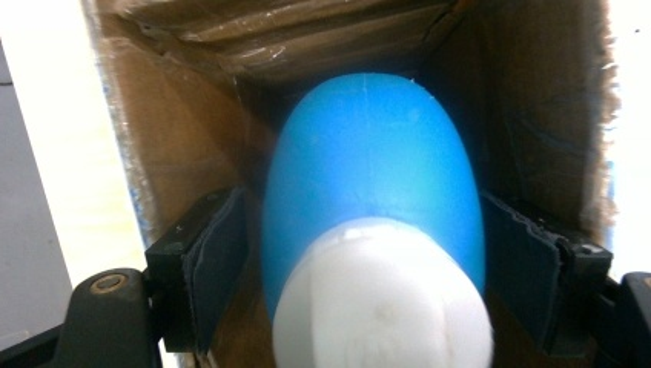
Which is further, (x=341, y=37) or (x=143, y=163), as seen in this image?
(x=341, y=37)

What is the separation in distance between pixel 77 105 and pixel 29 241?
1.06m

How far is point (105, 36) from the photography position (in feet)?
0.24

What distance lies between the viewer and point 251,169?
138 millimetres

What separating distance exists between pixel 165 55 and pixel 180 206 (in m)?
0.04

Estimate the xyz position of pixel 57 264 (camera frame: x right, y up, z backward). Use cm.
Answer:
(-82.9, -24.8, -102.0)

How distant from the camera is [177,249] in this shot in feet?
0.21

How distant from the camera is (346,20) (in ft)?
0.38

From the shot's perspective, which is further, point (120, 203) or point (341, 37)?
point (120, 203)

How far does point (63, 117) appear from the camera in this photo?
273 mm

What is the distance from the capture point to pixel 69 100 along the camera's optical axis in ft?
0.89

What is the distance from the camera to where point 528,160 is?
89 mm

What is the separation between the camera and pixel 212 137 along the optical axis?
0.11 m

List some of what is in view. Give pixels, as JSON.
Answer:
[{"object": "white cap", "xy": [383, 293]}]

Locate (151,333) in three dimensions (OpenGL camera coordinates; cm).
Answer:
(-2.8, -2.4, -5.3)

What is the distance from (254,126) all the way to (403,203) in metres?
0.10

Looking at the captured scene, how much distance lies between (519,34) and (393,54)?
72 mm

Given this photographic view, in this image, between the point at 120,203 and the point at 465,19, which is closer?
the point at 465,19
